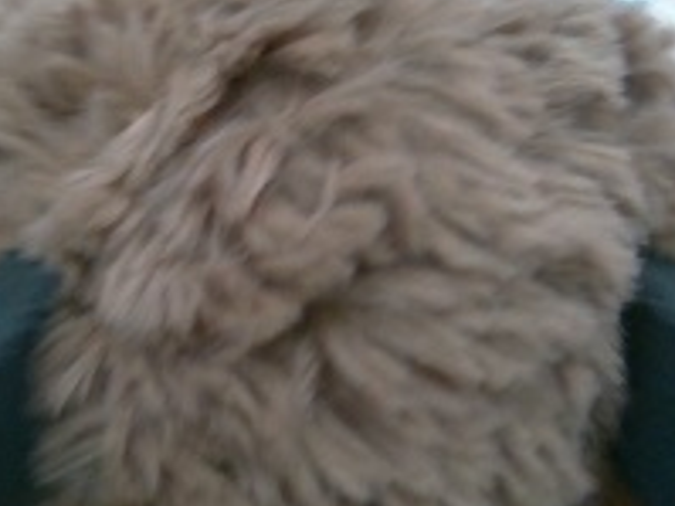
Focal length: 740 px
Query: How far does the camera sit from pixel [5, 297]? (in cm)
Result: 7.5 cm.
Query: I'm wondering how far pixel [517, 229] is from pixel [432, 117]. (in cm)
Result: 1.5 cm.
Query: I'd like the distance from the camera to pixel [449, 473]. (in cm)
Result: 7.9 cm.
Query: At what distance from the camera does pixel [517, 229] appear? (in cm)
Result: 8.2 cm.
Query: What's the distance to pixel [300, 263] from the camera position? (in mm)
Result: 79 mm.
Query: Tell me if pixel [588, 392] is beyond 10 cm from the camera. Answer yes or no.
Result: No.
